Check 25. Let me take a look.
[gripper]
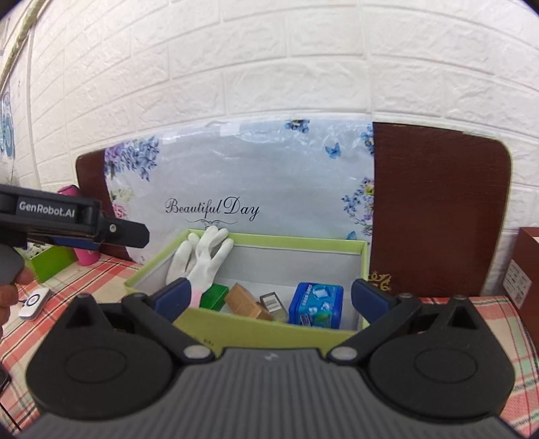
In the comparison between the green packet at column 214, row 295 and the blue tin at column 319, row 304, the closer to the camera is the blue tin.
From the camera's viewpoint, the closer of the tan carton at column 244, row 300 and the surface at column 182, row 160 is the tan carton at column 244, row 300.
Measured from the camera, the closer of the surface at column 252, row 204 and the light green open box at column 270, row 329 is the light green open box at column 270, row 329.
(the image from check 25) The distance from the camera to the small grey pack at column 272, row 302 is 0.32 meters.
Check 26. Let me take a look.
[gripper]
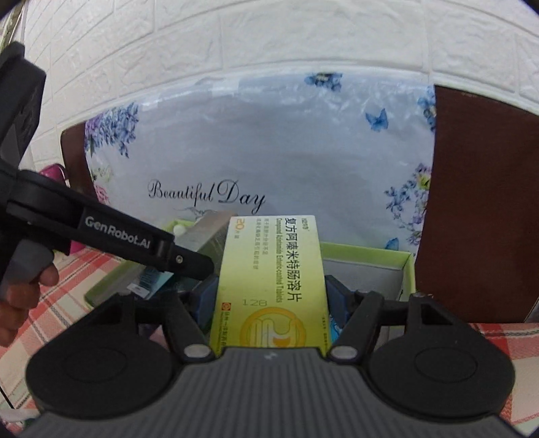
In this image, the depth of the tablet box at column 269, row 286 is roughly 0.13 meters.
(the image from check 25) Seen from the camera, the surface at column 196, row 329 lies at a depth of 0.25 meters.
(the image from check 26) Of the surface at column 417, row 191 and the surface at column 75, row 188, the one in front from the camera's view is the surface at column 417, row 191.
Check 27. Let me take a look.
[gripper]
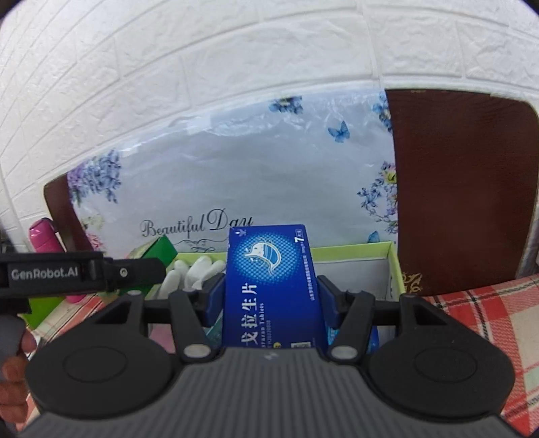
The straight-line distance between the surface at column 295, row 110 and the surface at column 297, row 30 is 0.09 meters.
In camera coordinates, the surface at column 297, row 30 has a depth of 0.20 meters.
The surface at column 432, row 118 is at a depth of 0.19 meters.
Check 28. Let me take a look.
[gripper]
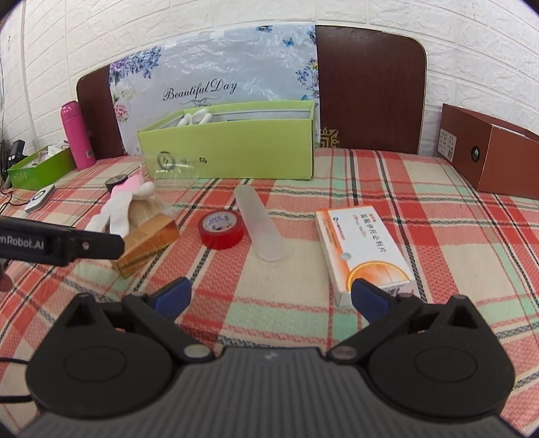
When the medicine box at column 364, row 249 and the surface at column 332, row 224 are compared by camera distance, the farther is the surface at column 332, row 224.
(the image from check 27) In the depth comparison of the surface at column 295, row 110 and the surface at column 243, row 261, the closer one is the surface at column 243, row 261.
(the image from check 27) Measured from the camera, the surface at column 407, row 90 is 0.18 meters away.
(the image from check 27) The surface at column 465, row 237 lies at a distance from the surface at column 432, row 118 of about 0.14 meters.
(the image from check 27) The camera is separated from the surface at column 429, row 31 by 0.16 meters.
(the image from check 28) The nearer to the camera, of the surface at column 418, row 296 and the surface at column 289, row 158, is the surface at column 418, row 296.
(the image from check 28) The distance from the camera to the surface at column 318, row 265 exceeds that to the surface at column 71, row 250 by 0.11 meters.
